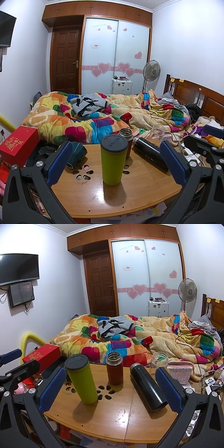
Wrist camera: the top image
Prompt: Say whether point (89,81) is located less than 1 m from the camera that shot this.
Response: no

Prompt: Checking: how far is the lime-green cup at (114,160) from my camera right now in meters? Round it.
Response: 0.23

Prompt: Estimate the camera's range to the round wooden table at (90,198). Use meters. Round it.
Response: 0.24

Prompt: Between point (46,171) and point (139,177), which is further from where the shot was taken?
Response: point (139,177)

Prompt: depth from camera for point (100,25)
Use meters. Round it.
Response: 1.70

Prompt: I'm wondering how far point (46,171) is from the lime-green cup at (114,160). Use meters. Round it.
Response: 0.18

